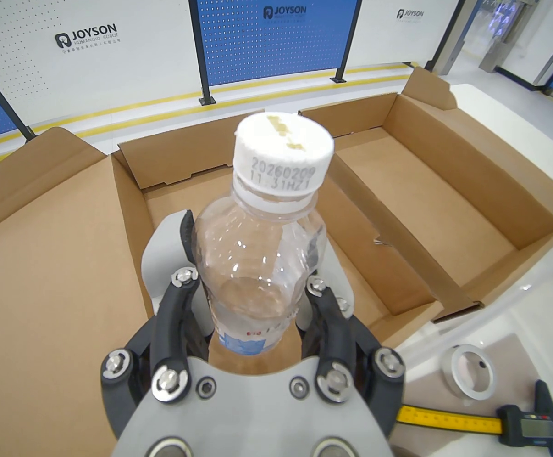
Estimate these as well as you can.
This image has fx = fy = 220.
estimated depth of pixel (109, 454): 11.0 centimeters.
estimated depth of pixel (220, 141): 30.1 centimeters.
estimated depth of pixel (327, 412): 5.4 centimeters.
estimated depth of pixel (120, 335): 14.6 centimeters.
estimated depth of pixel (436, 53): 299.0 centimeters.
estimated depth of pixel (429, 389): 20.2 centimeters.
